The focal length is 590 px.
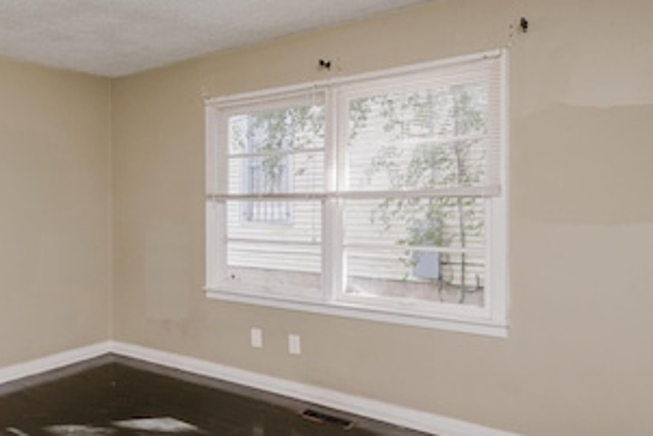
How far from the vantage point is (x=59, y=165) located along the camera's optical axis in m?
4.40

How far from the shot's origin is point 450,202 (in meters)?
3.65

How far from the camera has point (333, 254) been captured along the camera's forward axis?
3977 millimetres

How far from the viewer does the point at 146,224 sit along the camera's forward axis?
471 cm

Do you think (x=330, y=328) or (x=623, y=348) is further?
(x=330, y=328)

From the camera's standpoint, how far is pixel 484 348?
3.49m

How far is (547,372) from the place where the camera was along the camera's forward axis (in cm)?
334

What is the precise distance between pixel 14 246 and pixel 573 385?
12.0 ft

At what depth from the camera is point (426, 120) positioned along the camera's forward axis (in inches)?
146

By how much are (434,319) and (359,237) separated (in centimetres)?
69

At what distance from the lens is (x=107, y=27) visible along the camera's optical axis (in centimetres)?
347

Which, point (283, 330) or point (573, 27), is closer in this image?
point (573, 27)

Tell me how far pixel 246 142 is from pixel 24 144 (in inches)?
66.5

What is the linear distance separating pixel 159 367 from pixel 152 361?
0.52 feet

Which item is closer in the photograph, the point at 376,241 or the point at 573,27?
the point at 573,27

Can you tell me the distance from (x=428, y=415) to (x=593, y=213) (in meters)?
1.39

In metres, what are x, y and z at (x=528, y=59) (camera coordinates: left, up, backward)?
(-0.96, 0.80, -3.39)

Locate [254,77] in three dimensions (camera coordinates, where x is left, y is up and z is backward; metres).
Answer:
(0.54, 1.00, -4.22)

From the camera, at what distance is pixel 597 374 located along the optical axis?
3241mm

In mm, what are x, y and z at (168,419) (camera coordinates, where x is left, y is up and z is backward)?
(974, -1239, -3442)

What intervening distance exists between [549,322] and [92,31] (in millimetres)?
3087
